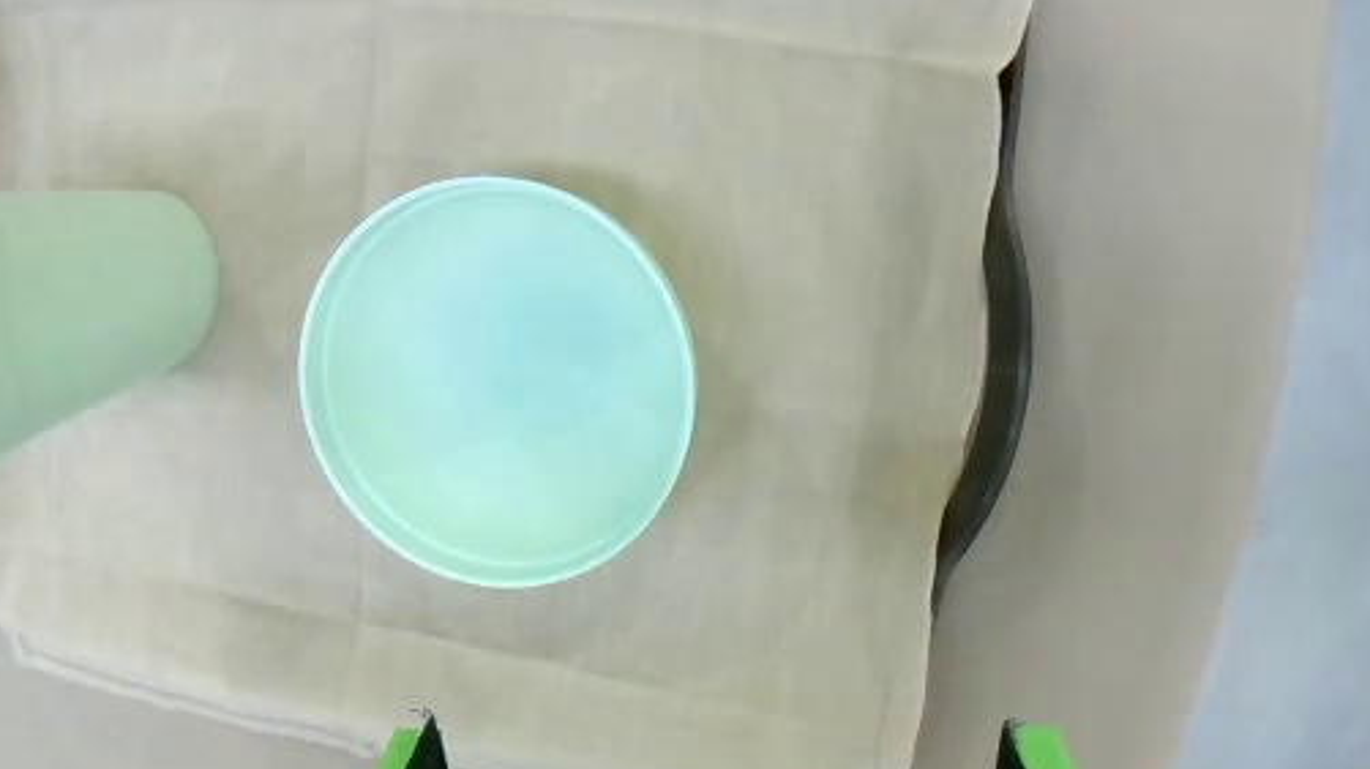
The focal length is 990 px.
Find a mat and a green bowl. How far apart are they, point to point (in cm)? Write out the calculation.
Mat: at (648, 20), depth: about 27.4 cm
Green bowl: at (500, 377), depth: about 29.6 cm
Gap across the image: about 11.5 cm
Depth gap = 29.6 - 27.4 = 2.2 cm
Total distance = sqrt(gap across the image^2 + depth gap^2) = sqrt(11.5^2 + 2.2^2) = 11.7 cm
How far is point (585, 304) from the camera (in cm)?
28.6
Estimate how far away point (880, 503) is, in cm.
30.4
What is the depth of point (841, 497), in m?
0.307
